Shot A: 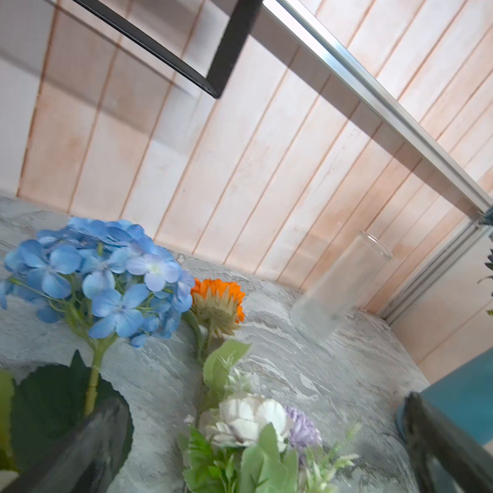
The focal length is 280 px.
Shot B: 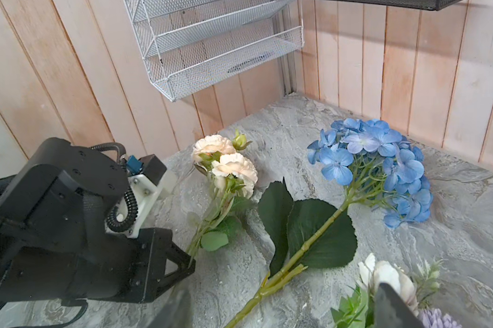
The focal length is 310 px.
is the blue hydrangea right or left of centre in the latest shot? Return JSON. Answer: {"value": "right"}
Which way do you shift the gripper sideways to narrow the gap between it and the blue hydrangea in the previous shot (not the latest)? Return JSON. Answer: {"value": "left"}
